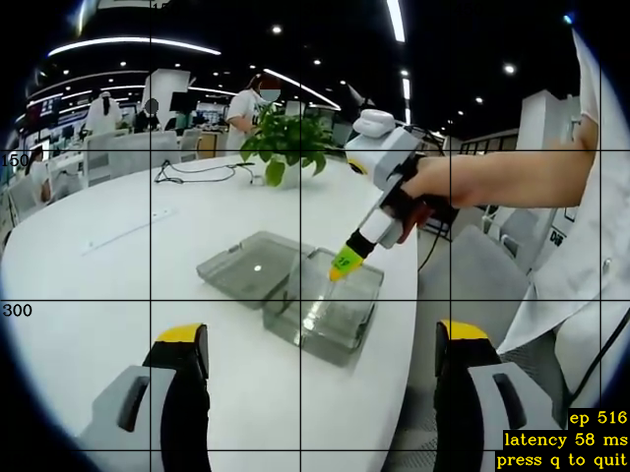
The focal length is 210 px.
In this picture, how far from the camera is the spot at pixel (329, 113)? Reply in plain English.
Its depth is about 482 centimetres.
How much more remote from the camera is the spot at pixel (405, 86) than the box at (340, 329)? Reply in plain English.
324 centimetres, approximately.
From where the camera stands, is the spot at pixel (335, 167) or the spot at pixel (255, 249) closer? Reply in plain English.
Should be the spot at pixel (255, 249).
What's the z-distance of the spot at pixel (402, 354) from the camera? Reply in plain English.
Approximately 23 centimetres.
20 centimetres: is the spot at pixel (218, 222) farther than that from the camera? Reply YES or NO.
YES
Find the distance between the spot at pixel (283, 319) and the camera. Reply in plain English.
The depth is 20 centimetres.
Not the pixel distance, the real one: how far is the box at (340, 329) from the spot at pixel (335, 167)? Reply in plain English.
139 centimetres
